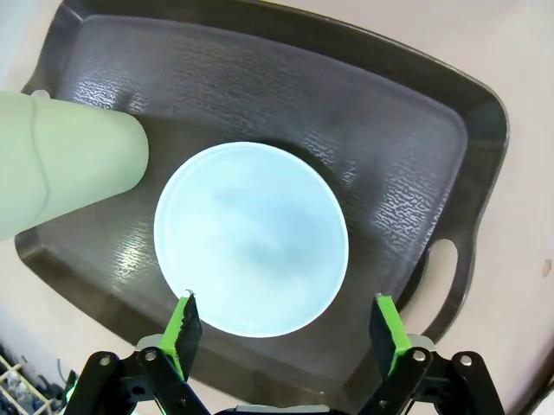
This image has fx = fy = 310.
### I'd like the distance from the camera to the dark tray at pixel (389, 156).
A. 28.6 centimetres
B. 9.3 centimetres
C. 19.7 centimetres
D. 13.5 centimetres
C.

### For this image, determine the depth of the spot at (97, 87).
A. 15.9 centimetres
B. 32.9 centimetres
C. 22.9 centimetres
C.

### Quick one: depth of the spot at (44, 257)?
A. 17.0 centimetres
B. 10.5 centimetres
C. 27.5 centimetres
C.

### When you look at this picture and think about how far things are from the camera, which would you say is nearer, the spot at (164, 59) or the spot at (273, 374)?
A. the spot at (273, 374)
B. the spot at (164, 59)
B.

